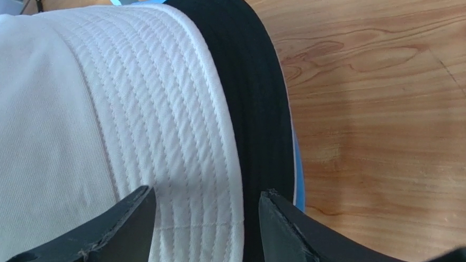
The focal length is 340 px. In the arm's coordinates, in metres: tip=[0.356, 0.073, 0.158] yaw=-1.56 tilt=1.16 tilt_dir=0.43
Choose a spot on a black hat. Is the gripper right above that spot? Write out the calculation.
Black hat: at (262, 100)
Spot straight below the gripper: (204, 194)
Offset right in the picture ≈ 0.014 m
Offset up in the picture ≈ 0.044 m
Picture right, in the arm's axes = (cos(yaw), sin(yaw)) = (cos(-1.56), sin(-1.56)) = (0.011, -1.000)
Picture up, in the arm's axes = (-sin(yaw), cos(yaw)) = (1.000, 0.011)
Move = offset right × picture right + offset up × picture up = 0.014 × (0.011, -1.000) + 0.044 × (1.000, 0.011) = (0.044, -0.014) m
Goal = tip + move = (0.356, 0.073) + (0.044, -0.014) = (0.400, 0.059) m
Length of the move = √(0.044² + (-0.014)²) = 0.046 m
Lined up (within 0.02 m)? 0.046 ≥ 0.02, so no
